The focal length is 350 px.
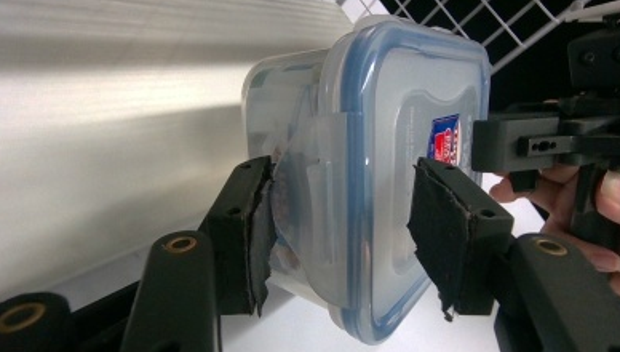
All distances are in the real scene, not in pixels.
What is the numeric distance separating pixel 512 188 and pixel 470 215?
0.164 m

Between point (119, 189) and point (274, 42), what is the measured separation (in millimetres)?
159

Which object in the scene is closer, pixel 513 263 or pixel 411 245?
pixel 513 263

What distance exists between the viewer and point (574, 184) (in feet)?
0.707

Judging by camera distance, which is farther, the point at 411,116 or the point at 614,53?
the point at 614,53

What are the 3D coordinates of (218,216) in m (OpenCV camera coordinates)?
(-0.020, 0.009, 0.075)

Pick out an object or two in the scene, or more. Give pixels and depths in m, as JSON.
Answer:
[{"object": "container", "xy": [389, 143], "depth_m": 0.098}]

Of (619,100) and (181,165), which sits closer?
(181,165)

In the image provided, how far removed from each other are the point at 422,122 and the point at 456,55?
39 mm

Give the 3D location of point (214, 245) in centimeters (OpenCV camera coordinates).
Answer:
(-2.1, 1.5, 7.6)

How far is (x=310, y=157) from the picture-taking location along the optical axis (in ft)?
0.302

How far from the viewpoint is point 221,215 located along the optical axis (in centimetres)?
7.5

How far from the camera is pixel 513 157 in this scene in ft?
0.516

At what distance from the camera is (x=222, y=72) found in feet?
0.651

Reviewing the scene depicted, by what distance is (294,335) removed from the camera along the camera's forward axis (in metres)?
0.161

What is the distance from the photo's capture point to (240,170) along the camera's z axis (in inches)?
3.85

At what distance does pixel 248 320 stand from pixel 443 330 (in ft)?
0.457

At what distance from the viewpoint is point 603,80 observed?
0.202m
